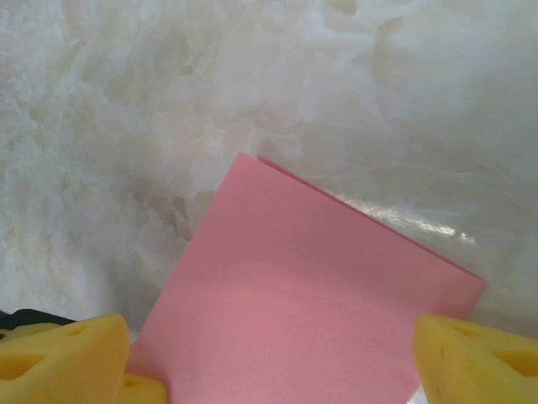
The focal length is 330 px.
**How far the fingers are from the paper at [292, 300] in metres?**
0.033 m.

